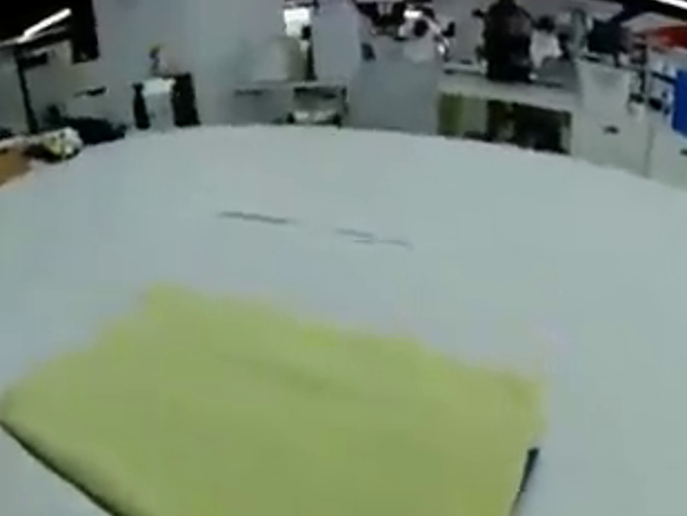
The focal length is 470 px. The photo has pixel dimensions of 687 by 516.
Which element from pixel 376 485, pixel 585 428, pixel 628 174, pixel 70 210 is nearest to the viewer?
pixel 376 485

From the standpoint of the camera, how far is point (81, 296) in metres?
0.456

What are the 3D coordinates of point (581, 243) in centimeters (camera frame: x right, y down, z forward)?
(30.3, -3.0, 55.1)

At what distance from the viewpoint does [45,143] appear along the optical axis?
119.4cm

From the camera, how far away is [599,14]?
501.3cm

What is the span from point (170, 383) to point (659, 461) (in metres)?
0.356

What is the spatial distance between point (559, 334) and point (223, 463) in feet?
0.956

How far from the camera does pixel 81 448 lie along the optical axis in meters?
0.262

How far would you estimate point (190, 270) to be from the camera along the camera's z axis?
495 millimetres

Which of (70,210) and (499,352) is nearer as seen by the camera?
(499,352)

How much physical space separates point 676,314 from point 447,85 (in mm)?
2210

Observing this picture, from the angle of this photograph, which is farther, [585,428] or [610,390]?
[610,390]

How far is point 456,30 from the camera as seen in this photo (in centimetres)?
598.7

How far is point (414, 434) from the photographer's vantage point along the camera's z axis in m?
0.276

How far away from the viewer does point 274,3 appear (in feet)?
10.500

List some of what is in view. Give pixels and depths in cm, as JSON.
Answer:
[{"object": "template", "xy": [528, 472], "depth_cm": 24.6}, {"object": "garment", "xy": [279, 468], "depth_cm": 25.4}]

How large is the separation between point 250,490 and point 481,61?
5651mm

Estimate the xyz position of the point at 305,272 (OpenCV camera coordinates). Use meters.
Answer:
(-0.038, 0.015, 0.478)
